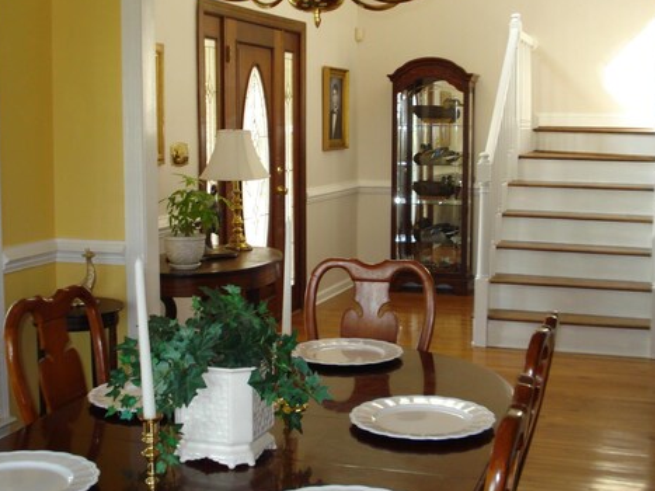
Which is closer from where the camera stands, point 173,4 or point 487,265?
point 173,4

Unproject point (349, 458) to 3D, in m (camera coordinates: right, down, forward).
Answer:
(0.05, 0.46, 2.28)

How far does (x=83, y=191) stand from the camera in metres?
4.52

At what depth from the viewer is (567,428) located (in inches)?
196

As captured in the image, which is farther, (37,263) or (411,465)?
(37,263)

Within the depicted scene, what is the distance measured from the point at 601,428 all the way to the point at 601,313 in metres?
1.94

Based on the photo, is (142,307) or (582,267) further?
(582,267)

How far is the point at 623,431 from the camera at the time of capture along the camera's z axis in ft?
16.2

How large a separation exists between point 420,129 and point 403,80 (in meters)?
0.43

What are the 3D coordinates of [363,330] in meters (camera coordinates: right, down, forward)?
(0.12, 0.29, 3.58)

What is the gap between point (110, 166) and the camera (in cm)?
448

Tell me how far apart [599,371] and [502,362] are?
0.56 m

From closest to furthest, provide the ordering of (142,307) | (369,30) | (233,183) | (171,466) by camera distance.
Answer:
(142,307) → (171,466) → (233,183) → (369,30)

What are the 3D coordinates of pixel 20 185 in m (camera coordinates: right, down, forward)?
(-1.27, -0.25, 4.31)

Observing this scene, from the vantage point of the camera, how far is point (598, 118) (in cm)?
861

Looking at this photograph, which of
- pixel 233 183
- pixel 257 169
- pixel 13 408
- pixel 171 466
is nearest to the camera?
pixel 171 466

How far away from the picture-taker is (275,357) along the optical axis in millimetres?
2151

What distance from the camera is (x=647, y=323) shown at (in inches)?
257

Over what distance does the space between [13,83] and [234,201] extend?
171 centimetres

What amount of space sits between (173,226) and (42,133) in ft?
2.55

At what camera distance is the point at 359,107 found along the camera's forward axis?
909cm

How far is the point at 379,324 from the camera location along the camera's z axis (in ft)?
11.8

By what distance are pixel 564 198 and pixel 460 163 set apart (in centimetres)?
114
